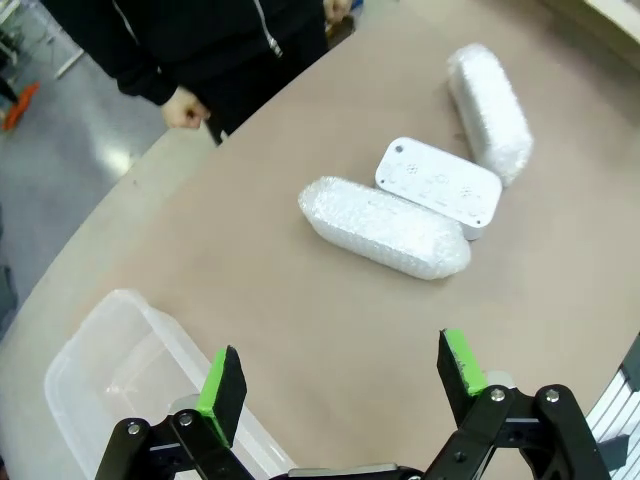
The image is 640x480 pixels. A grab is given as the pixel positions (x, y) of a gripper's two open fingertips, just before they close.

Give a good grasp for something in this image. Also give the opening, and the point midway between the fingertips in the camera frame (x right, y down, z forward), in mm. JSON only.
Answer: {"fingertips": [[363, 263], [393, 190]], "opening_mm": 86, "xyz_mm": [61, -20, 370]}

